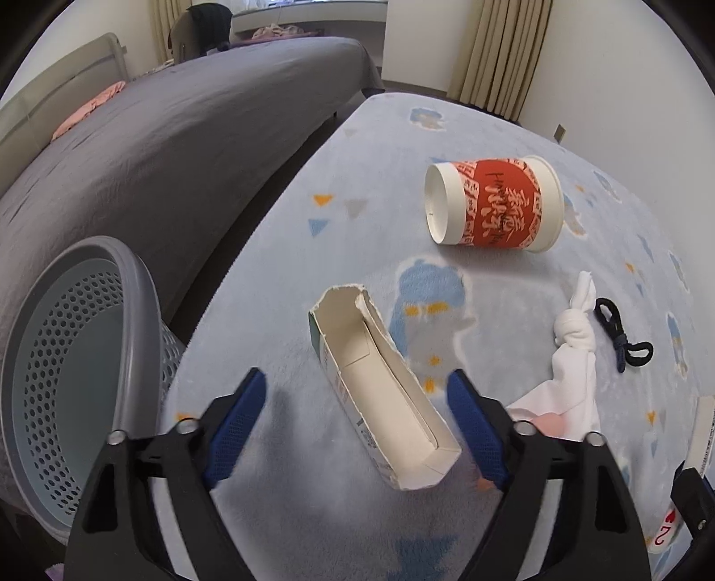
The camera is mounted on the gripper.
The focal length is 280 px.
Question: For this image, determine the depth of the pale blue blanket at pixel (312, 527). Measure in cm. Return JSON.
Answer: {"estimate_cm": 9.2}

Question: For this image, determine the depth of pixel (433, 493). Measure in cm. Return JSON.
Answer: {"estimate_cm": 10.3}

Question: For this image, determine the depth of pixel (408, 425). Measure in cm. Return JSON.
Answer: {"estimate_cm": 11.2}

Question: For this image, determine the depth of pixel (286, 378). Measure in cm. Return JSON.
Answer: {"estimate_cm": 13.0}

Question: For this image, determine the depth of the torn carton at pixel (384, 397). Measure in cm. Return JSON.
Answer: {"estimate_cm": 12.0}

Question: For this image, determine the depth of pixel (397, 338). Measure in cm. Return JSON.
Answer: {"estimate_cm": 14.5}

